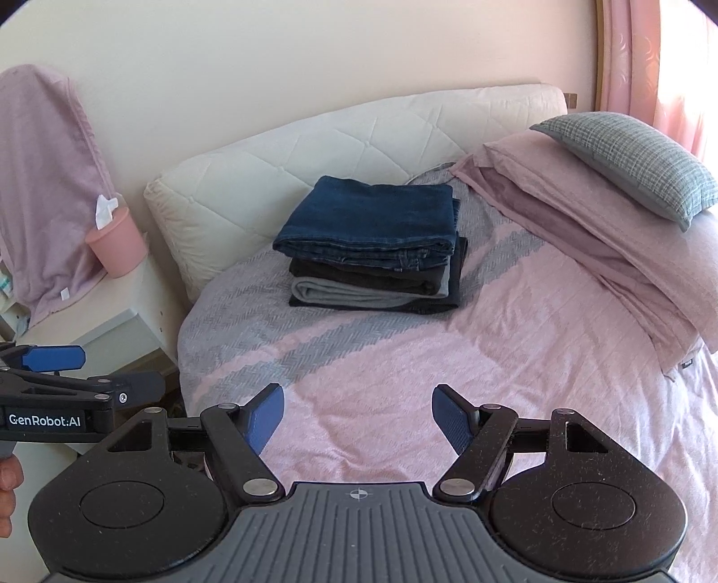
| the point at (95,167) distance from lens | 57.9 centimetres |
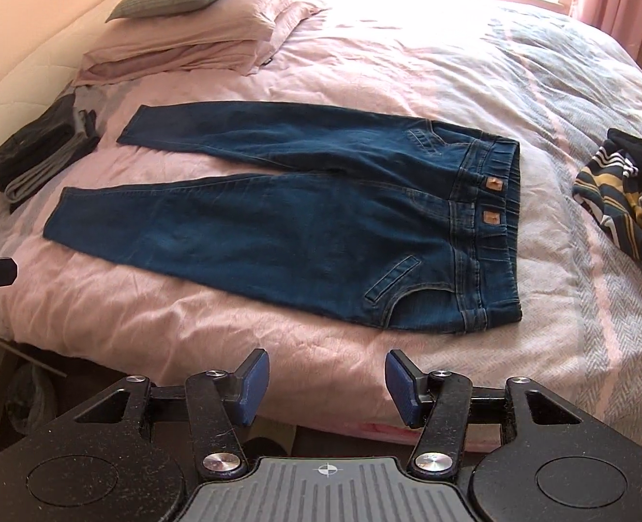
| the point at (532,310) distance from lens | 40.4 centimetres |
